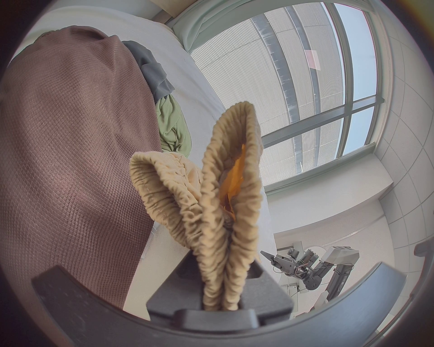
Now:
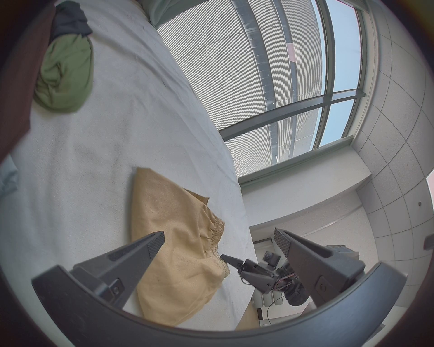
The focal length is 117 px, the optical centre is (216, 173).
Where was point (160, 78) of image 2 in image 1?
[210, 113]
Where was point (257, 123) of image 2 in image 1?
[282, 136]
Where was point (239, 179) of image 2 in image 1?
[264, 187]
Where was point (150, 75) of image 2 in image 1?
[206, 113]
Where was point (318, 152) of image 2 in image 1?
[342, 161]
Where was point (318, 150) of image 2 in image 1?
[342, 159]
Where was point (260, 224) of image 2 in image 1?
[284, 232]
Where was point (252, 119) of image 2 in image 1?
[278, 132]
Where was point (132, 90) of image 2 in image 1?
[203, 133]
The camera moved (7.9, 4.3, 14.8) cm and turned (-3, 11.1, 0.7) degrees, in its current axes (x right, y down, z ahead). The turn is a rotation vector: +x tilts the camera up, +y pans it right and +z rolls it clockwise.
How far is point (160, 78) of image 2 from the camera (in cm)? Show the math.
Same point in image 1: (210, 113)
Lens distortion: too large to triangulate
Depth ≈ 33.3 cm
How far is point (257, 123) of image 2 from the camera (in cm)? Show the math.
Same point in image 1: (282, 136)
Lens distortion: too large to triangulate
Depth ≈ 128.8 cm
